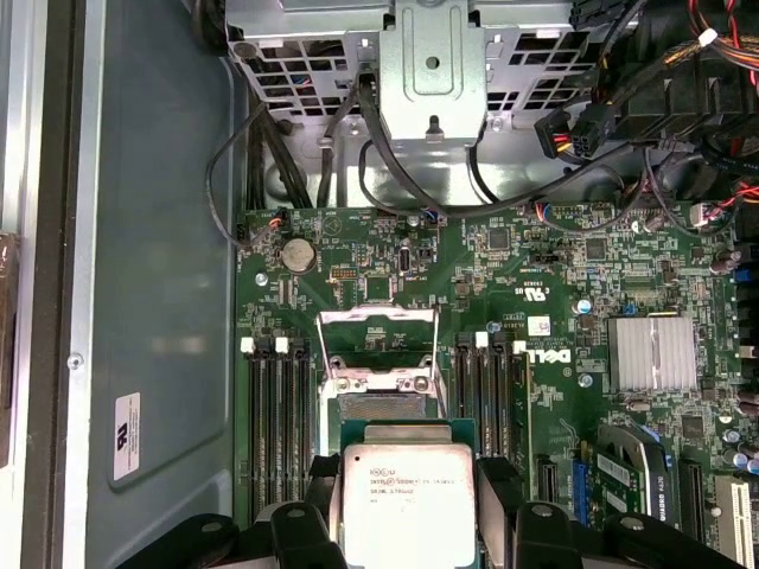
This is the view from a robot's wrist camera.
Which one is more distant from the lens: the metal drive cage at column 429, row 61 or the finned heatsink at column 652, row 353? finned heatsink
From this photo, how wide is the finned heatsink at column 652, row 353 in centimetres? 4.6
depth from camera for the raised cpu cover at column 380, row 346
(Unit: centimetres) 28.5
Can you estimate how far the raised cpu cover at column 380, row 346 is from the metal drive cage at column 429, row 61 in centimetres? 15.8
